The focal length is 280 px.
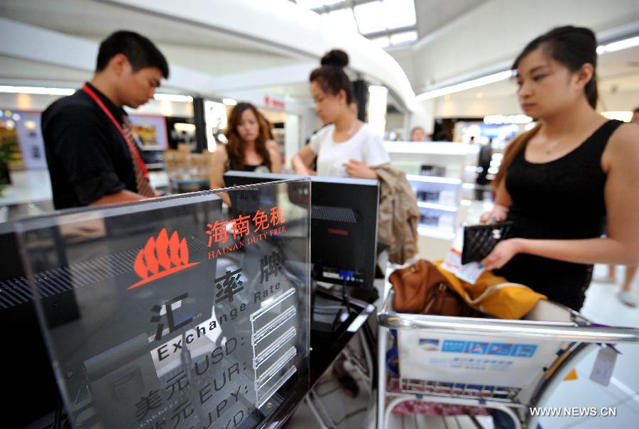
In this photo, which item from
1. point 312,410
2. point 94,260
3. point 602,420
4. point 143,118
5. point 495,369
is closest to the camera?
point 94,260

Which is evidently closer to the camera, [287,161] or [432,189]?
[432,189]

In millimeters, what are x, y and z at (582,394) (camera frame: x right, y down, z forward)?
(1530, 1047, 1608)

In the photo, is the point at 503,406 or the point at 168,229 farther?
the point at 503,406

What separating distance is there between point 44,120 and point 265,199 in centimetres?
112

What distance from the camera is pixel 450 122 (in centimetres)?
1120

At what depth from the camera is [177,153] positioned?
18.0ft

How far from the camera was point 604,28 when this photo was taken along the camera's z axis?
361 centimetres

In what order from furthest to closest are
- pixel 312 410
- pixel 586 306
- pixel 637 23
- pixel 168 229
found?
pixel 637 23 → pixel 586 306 → pixel 312 410 → pixel 168 229

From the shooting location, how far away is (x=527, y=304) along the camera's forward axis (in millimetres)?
804

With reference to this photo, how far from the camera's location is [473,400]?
837 mm

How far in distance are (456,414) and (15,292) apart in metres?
1.20

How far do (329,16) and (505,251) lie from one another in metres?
3.94

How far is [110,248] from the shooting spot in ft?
1.02

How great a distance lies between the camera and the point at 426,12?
545cm

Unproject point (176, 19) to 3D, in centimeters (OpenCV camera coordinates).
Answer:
(-127, -173, 246)

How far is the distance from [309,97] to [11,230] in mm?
11051

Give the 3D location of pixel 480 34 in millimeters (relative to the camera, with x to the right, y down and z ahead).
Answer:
(3231, -3617, 5559)

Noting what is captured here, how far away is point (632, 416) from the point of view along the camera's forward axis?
4.73ft

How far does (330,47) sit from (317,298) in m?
3.74

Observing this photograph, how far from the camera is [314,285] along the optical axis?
99 centimetres

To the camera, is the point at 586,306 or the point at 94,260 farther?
the point at 586,306

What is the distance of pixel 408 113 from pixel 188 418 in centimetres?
1167
